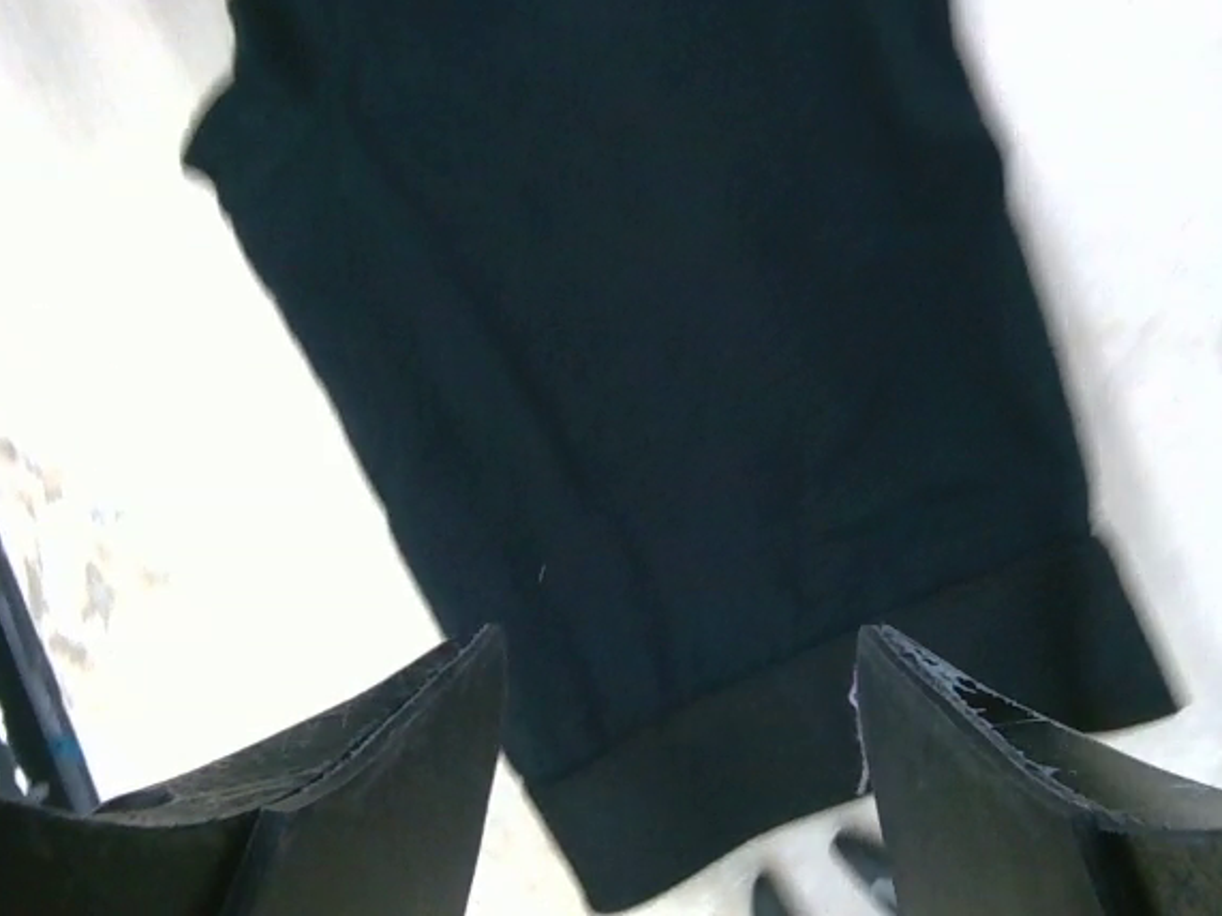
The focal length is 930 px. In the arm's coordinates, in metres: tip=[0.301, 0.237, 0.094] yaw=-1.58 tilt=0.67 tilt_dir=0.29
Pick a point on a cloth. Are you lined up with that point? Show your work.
Cloth: pixel (602, 165)
Spot straight below the gripper: (755, 525)
Gap right in the image ≈ -0.038 m
Gap up in the image ≈ 0.089 m
Image right, in the arm's axes = (cos(yaw), sin(yaw)) = (cos(-1.58), sin(-1.58)) = (-0.009, -1.000)
Image up, in the arm's axes = (-sin(yaw), cos(yaw)) = (1.000, -0.009)
Move = gap right × image right + gap up × image up = -0.038 × (-0.009, -1.000) + 0.089 × (1.000, -0.009) = (0.089, 0.037) m
Goal = tip + move = (0.301, 0.237) + (0.089, 0.037) = (0.390, 0.274) m
Distance to move = √(0.089² + 0.037²) = 0.096 m
Lined up (within 0.02 m)? 0.096 ≥ 0.02, so no
